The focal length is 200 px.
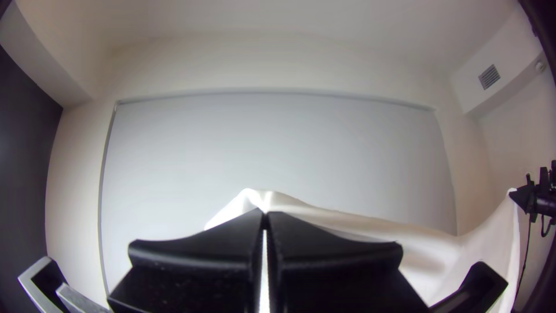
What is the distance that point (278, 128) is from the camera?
801mm

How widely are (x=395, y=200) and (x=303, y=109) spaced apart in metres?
0.579

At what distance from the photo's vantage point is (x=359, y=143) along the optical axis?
79.9cm

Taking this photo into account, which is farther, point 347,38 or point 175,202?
point 347,38

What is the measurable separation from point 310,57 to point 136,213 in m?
1.065

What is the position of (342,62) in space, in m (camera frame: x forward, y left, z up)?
(0.888, -0.406, 0.504)

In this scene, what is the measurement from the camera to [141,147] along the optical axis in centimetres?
75.5

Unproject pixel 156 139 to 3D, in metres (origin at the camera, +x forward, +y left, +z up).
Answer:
(0.768, 0.461, 0.090)

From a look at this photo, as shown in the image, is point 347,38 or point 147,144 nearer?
point 147,144

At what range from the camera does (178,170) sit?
2.416 ft

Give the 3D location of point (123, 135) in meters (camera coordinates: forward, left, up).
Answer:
(0.767, 0.664, 0.118)

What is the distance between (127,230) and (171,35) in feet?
3.291

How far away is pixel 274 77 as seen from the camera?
0.842 meters

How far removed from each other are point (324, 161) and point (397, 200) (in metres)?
0.392

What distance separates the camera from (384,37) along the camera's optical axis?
84.5 cm

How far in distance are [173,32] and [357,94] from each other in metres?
1.014

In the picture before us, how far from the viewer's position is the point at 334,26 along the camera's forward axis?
2.766 ft

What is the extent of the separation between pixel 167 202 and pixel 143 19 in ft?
3.181

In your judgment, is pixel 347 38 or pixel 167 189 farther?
pixel 347 38

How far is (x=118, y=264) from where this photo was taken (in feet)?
1.971

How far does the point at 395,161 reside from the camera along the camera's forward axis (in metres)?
0.784
